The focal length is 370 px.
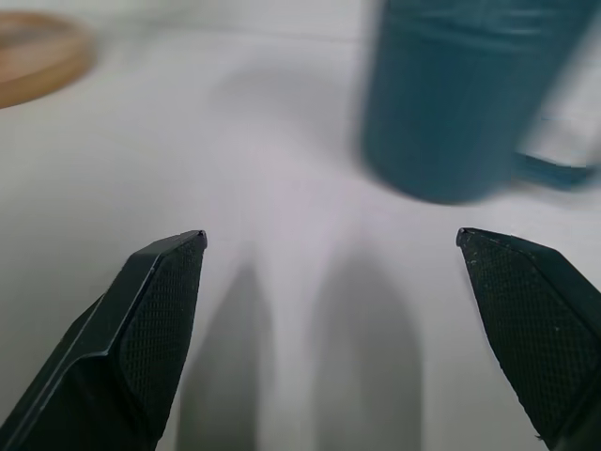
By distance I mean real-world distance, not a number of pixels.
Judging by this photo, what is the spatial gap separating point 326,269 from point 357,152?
0.245ft

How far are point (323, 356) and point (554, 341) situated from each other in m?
0.060

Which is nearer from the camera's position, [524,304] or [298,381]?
[524,304]

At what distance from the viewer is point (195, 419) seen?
94 mm

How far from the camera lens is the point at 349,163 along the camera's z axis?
175 mm

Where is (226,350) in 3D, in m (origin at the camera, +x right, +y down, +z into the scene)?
(-0.020, 0.036, 0.107)

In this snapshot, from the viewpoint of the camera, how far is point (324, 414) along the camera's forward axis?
0.319ft

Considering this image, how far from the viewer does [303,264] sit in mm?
130

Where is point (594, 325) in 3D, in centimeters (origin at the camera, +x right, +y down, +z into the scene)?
(4.8, 1.6, 5.8)

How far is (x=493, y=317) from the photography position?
0.275 ft

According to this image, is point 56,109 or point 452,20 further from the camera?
point 56,109

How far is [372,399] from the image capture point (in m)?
0.100

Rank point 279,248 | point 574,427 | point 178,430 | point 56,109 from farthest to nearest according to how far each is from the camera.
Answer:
point 56,109 > point 279,248 > point 178,430 > point 574,427

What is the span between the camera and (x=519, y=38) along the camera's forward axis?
10.4 cm

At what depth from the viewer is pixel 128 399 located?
6.1 centimetres

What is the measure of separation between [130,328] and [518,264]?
0.247 feet

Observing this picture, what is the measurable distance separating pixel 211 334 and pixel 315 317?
3.2 centimetres

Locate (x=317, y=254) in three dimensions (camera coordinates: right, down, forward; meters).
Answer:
(0.008, 0.010, 0.133)

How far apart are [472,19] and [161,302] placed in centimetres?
11.1

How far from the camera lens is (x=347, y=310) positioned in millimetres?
118

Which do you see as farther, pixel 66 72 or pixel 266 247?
pixel 66 72

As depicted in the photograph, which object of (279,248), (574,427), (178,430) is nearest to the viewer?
(574,427)
